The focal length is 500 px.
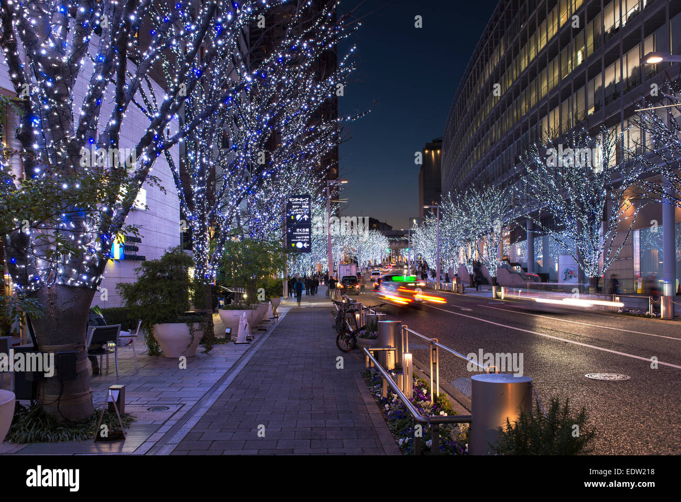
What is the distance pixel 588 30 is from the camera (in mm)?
36031

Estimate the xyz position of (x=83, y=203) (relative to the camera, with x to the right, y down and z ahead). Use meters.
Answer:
(-2.66, -0.49, 5.19)

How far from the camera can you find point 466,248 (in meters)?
69.2

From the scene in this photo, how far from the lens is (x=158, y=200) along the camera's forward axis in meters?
23.8

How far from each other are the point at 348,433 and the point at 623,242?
32.3 metres

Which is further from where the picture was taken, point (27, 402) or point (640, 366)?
point (640, 366)

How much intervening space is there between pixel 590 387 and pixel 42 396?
795cm

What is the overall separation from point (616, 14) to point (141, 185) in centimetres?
3568

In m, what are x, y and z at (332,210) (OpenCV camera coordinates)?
(-0.82, -4.33, 54.00)

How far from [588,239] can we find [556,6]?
2336cm

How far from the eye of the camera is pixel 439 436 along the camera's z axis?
16.3ft

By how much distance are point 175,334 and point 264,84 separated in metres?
7.60

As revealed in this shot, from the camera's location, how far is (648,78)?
2772cm

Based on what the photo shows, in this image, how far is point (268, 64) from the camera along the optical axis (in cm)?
1123

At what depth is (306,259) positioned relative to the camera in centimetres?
5531

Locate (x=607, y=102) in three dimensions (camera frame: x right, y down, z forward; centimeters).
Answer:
(1755, -975, 3309)

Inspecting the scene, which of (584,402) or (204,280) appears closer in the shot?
(584,402)

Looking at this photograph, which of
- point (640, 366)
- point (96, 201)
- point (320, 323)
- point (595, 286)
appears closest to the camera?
point (96, 201)

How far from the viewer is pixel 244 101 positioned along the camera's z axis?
2083 centimetres

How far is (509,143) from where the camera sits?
2114 inches

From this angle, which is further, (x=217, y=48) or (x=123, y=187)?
(x=217, y=48)

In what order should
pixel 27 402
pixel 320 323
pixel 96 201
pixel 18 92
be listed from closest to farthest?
pixel 96 201
pixel 18 92
pixel 27 402
pixel 320 323

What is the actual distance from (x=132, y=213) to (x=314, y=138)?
40.4 ft
